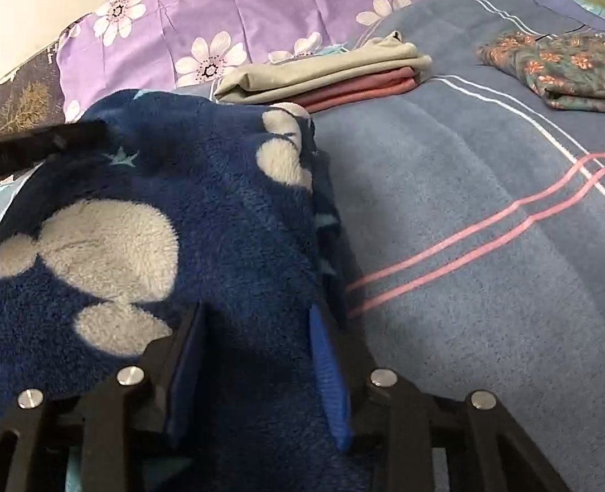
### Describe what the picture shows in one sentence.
A black gripper with blue pads is at a dark blue fleecy blanket with pale shapes, on a blue-grey striped cover where other folded fabrics are lying.

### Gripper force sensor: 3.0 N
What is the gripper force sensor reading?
The gripper force sensor reads 3.0 N.

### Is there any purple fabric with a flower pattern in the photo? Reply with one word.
Yes

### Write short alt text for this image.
A two-jawed gripper over a fuzzy navy blanket, with folded fabrics behind it.

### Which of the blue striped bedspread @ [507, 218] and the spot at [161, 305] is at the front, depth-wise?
The spot at [161, 305].

